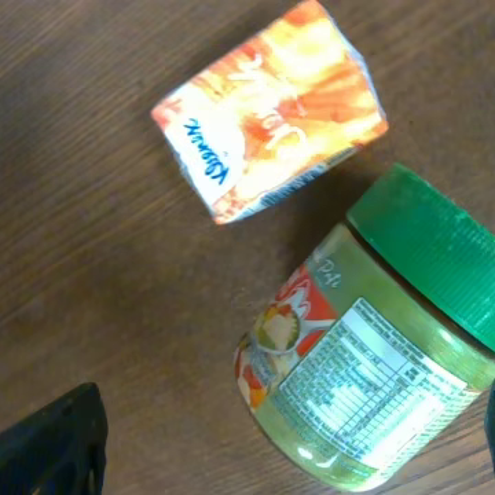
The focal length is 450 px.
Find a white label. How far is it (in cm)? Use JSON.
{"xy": [374, 396], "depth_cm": 11.6}
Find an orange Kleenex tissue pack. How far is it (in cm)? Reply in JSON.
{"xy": [274, 114], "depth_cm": 16.0}
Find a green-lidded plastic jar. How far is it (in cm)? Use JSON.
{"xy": [393, 327], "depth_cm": 11.3}
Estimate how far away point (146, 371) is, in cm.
21.1
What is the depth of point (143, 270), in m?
0.21
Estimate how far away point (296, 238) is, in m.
0.19
